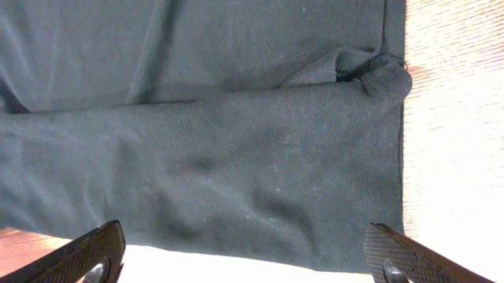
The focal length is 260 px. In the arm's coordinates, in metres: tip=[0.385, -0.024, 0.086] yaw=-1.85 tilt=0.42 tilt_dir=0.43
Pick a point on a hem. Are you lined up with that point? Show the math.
Hem: at (234, 251)
Where the gripper would land: (288, 174)
Offset right in the picture ≈ -0.043 m
Offset up in the picture ≈ -0.068 m
Picture right, in the arm's axes = (cos(yaw), sin(yaw)) = (cos(-1.85), sin(-1.85)) = (-0.276, -0.961)
Picture up, in the arm's axes = (-sin(yaw), cos(yaw)) = (0.961, -0.276)
Move = offset right × picture right + offset up × picture up = -0.043 × (-0.276, -0.961) + (-0.068) × (0.961, -0.276) = (-0.053, 0.060) m
New position = tip + move = (0.385, -0.024) + (-0.053, 0.060) = (0.332, 0.036) m
Length of the move = √((-0.053)² + 0.060²) = 0.080 m
Lined up (within 0.02 m)? 0.080 ≥ 0.02, so no
